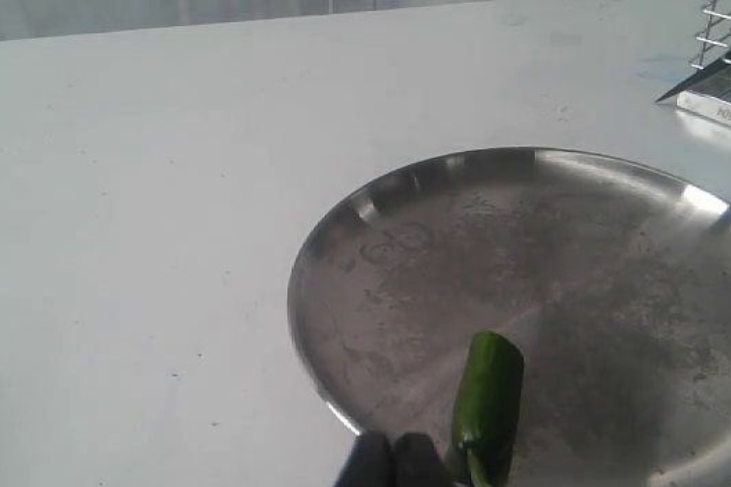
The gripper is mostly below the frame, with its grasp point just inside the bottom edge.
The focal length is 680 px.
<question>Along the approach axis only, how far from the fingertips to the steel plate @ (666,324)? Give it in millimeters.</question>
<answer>201 mm</answer>
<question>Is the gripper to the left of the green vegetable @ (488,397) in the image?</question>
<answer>yes</answer>
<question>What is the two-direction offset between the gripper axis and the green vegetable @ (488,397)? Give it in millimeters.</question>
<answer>40 mm to the right and 58 mm down</answer>
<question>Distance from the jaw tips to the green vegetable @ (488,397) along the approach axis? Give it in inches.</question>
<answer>5.4 in</answer>
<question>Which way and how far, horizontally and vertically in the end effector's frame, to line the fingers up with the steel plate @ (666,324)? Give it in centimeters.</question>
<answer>13.3 cm to the right and 5.3 cm down</answer>
